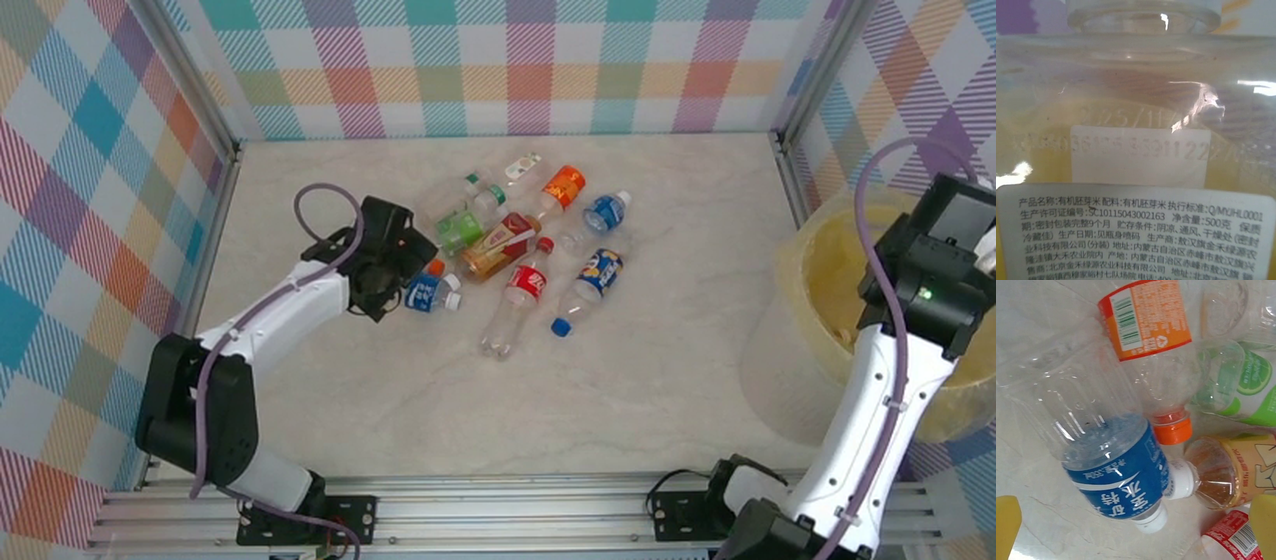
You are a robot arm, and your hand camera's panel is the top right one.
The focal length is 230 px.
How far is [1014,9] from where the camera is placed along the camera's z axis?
0.746ft

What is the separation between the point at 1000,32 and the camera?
0.28 m

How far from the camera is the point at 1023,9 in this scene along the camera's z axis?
219 millimetres

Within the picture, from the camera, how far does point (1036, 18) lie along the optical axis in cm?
21.8

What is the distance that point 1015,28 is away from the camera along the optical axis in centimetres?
25.3
